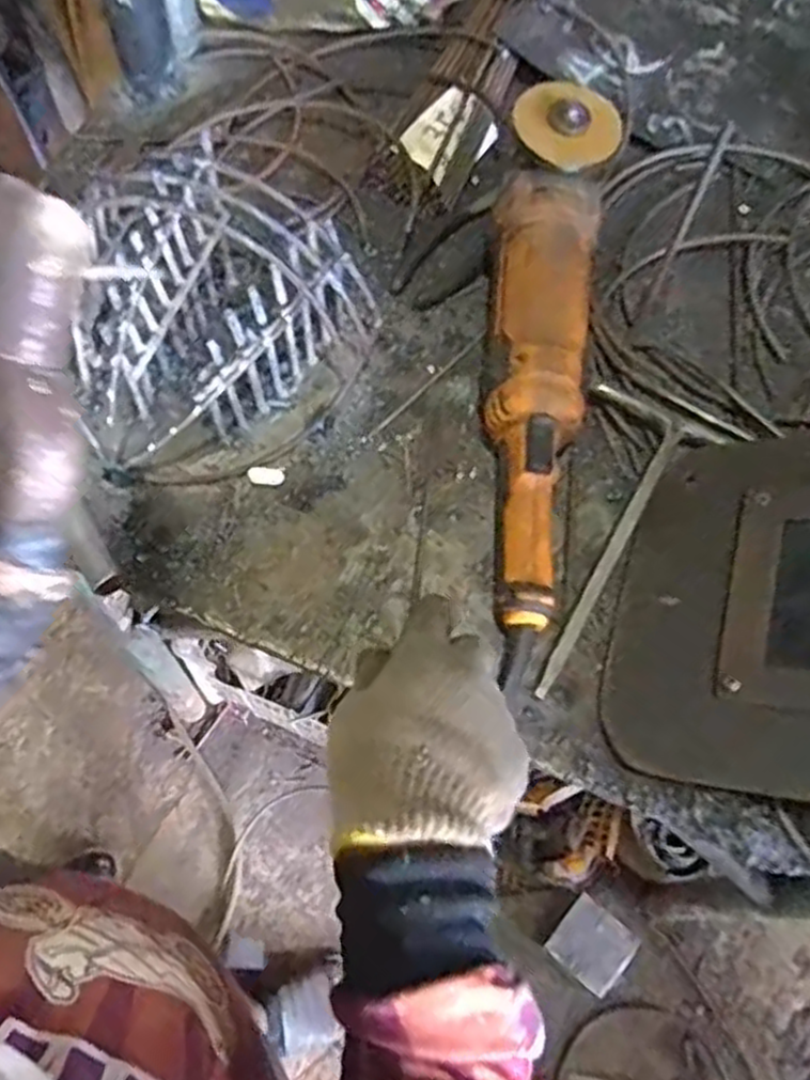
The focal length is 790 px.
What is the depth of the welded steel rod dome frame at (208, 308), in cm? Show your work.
Edge pixels: (204, 132), (204, 480)
True size ≈ 22.8 cm
Apparent size = 480 - 132 = 348 px
Depth = focal length · true size / apparent size = 790 · 22.8 / 348 = 51.8 cm
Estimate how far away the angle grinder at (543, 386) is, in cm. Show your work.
Edge pixels: (590, 87), (504, 690)
True size ≈ 39.4 cm
Apparent size = √((590 - 504)² + (690 - 87)²) = 609 px
Depth = focal length · true size / apparent size = 790 · 39.4 / 609 = 51.1 cm
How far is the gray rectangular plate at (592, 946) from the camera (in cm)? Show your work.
Edge pixels: (560, 919), (625, 971)
True size ≈ 11.5 cm
Apparent size = √((625 - 560)² + (971 - 919)²) = 83 px
Depth = focal length · true size / apparent size = 790 · 11.5 / 83 = 109.5 cm
